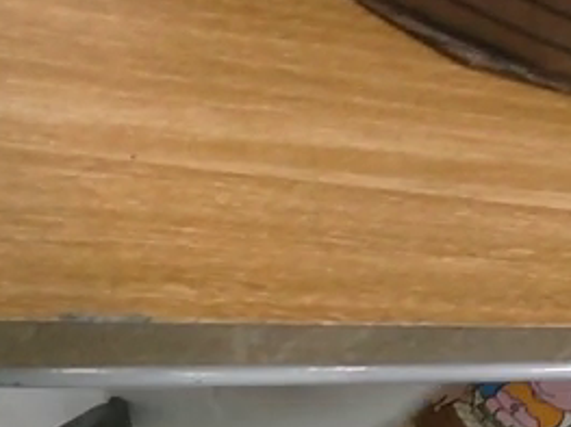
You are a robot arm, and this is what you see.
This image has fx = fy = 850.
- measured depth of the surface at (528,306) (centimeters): 10
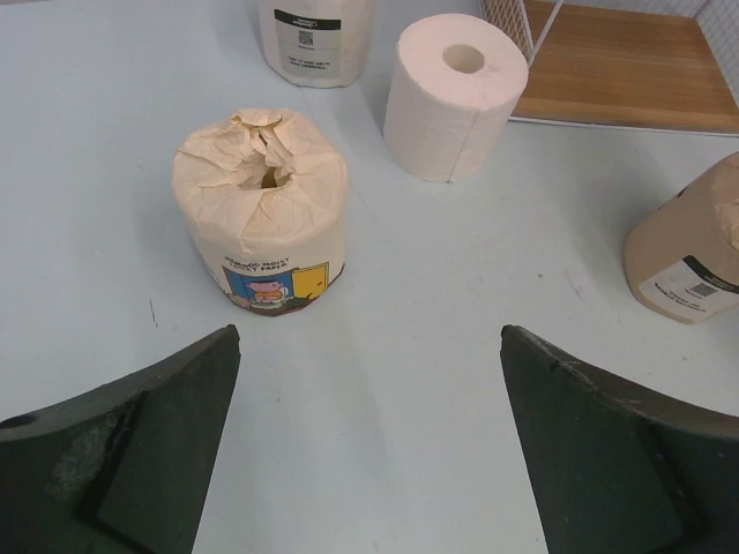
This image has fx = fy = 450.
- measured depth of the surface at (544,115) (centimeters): 49
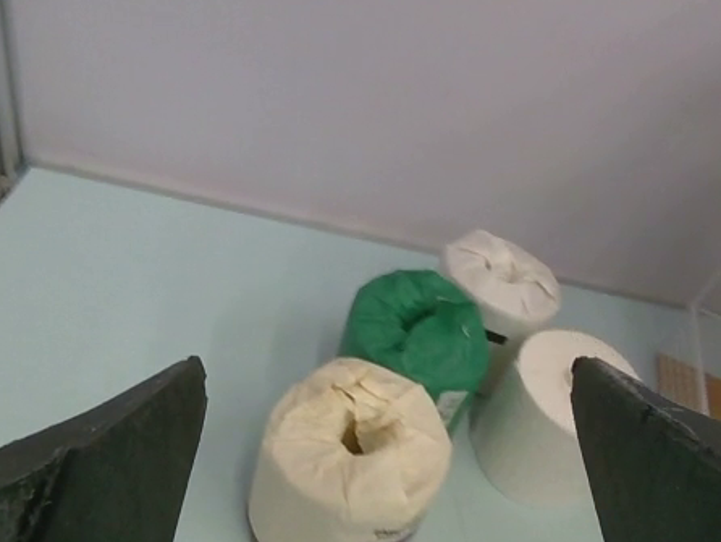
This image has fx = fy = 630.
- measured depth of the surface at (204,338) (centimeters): 55
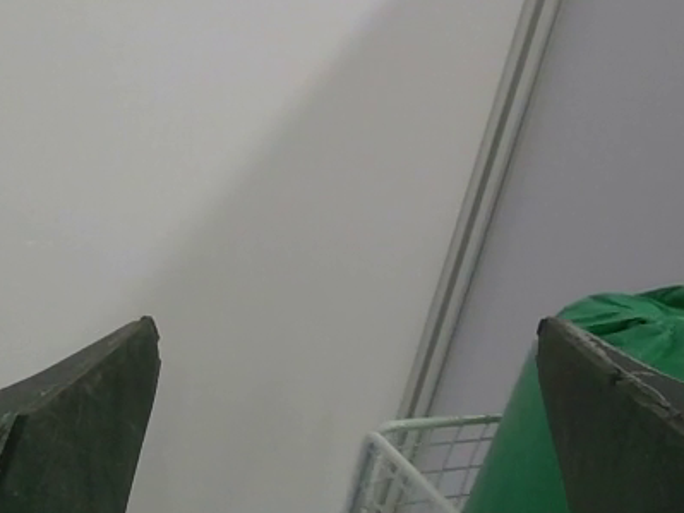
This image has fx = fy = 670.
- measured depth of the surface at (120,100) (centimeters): 37
